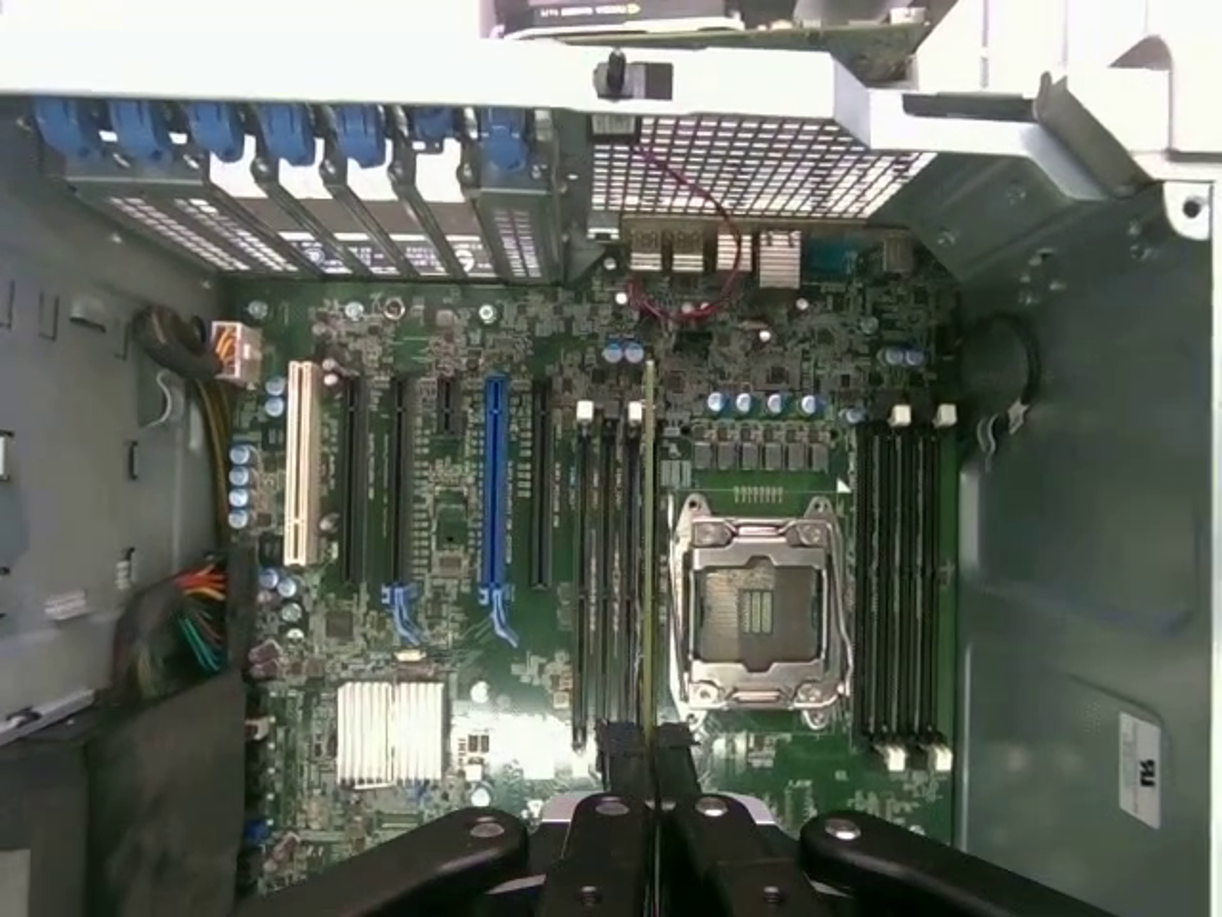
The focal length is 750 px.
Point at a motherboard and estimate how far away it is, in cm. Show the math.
Position in the image: (548, 514)
Edge pixels: (260, 583), (954, 546)
Apparent size = √((954 - 260)² + (583 - 546)²) = 695 px
Real size ≈ 30.4 cm
Distance = focal length × real size / apparent size = 750 × 30.4 / 695 = 32.8 cm
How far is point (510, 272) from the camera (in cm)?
31.4
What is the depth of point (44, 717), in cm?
22.1
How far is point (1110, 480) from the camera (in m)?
0.242
